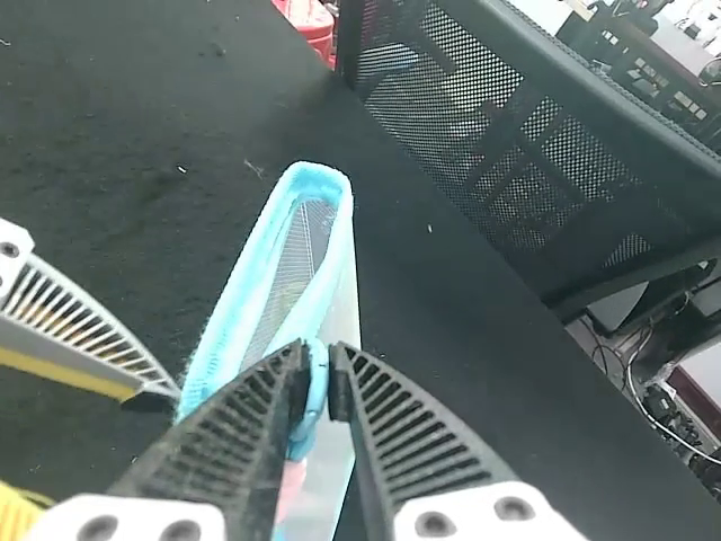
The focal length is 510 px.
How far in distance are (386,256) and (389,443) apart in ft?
1.199

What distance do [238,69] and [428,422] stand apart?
504 millimetres

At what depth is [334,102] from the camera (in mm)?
553

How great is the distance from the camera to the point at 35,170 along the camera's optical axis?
0.372 metres

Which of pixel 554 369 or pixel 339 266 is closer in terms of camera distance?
pixel 339 266

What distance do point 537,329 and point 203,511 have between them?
0.446 meters

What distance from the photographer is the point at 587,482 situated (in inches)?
15.67

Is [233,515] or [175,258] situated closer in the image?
[233,515]

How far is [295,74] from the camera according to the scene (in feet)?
1.817

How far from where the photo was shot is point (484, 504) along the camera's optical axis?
0.076 m

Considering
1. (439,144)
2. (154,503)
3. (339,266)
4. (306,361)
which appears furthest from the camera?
(439,144)

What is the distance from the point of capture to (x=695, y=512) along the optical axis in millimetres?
421

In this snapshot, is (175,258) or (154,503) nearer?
(154,503)

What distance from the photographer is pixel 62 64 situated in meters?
0.439

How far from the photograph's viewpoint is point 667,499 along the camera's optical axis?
417 millimetres

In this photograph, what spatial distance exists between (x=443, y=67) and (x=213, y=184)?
0.257m

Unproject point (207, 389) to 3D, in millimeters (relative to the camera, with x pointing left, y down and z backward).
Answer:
(40, 34, -140)

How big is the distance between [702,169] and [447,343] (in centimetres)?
23.5

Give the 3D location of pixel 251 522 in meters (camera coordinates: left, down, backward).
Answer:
(0.016, 0.039, -0.078)

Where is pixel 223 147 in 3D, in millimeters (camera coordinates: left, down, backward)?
(116, -105, -454)

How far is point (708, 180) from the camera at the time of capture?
1.278 ft

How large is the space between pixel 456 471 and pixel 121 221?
0.352m

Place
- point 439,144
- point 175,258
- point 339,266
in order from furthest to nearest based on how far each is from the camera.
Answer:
point 439,144
point 175,258
point 339,266
